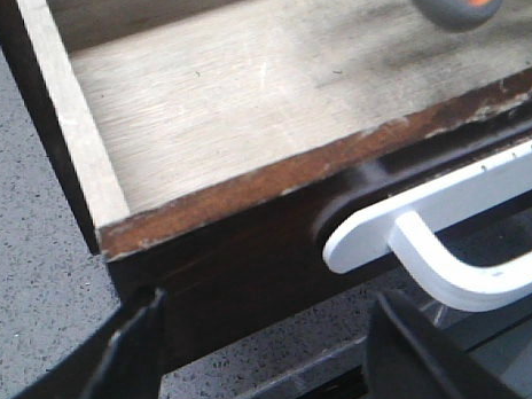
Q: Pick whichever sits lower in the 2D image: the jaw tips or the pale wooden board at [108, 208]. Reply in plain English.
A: In the 2D image, the jaw tips appear lower than the pale wooden board at [108, 208].
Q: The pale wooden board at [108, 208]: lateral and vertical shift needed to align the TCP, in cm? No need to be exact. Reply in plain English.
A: Move the gripper 4 cm to the left and 1 cm up.
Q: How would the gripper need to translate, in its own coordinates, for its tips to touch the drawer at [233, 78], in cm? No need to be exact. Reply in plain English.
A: Looks like 1 cm to the left, 2 cm up and 16 cm forward.
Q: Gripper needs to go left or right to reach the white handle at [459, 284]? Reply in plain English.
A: I'm going with right.
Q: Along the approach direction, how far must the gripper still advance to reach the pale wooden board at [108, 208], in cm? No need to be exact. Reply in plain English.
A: That'd be 4 cm.
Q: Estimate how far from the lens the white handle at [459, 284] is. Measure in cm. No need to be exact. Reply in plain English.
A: 15 cm, roughly.
